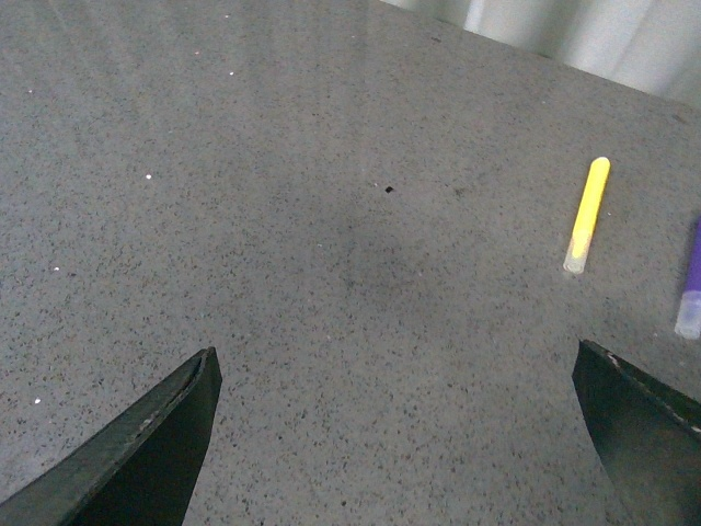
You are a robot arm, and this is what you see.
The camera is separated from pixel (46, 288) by 33 centimetres.
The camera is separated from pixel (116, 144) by 42 centimetres.
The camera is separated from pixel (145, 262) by 35 centimetres.
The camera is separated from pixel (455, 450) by 28 centimetres.
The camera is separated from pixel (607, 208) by 39 centimetres.
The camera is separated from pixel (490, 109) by 46 centimetres.
